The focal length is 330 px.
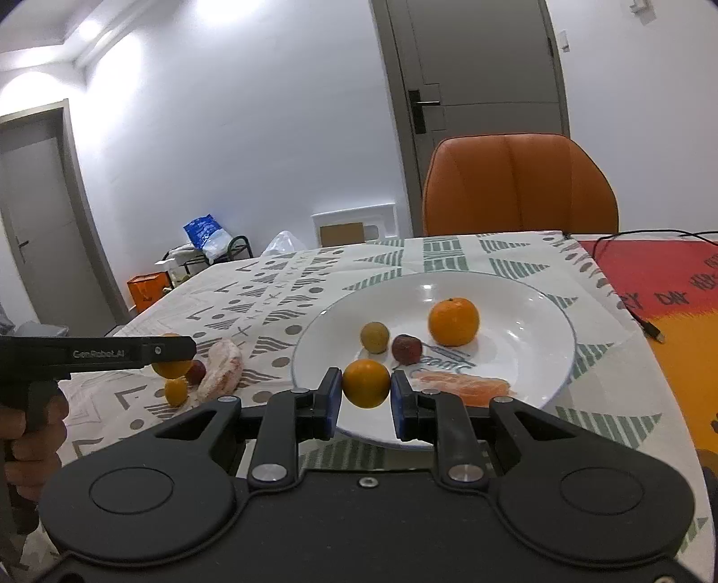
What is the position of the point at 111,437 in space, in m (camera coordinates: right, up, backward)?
(-0.244, -0.133, -0.225)

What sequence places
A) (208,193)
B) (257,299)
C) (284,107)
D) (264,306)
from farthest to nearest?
(208,193), (284,107), (257,299), (264,306)

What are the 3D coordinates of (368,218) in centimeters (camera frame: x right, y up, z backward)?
(-0.2, 41.2, -174.6)

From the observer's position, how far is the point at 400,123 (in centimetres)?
150.9

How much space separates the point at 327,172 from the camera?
1.70 m

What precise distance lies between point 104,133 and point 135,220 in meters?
0.81

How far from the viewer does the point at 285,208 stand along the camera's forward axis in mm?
1841

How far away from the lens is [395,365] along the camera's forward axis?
26.4 centimetres

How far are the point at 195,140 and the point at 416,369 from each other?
6.977 ft

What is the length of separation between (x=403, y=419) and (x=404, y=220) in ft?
5.63

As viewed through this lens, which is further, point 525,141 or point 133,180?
point 133,180

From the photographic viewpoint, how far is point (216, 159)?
1775 mm

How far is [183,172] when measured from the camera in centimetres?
185.1

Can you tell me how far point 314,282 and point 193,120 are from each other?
75.80 inches

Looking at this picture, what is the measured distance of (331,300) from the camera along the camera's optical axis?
0.39m

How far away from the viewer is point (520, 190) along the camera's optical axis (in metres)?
0.71

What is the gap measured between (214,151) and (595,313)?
208.5cm

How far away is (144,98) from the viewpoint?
1.63 m

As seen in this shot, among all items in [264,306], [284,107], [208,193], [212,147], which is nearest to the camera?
[264,306]

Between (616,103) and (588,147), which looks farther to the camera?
(588,147)

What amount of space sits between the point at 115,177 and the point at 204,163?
3.239 ft

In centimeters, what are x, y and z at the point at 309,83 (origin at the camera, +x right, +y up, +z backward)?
(-31.2, 111.3, -148.3)

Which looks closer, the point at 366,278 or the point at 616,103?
the point at 366,278
